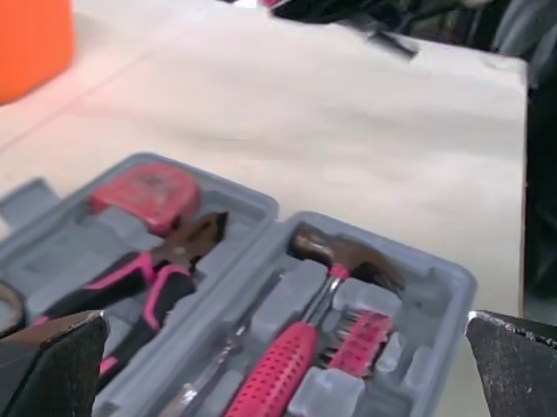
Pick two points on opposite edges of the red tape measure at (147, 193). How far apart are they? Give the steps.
True size ≈ 5.9 cm
Edges: (111, 180), (194, 210)
Size in the image = √((194 - 111)² + (210 - 180)²) = 88 px
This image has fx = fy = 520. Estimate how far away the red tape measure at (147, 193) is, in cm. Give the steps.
Depth = focal length · true size / size in the image = 520 · 5.9 / 88 = 34.9 cm
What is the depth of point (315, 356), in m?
0.271
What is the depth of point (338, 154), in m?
0.435
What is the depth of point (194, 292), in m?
0.288
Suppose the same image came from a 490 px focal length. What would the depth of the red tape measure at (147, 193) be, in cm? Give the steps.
Depth = focal length · true size / size in the image = 490 · 5.9 / 88 = 32.9 cm
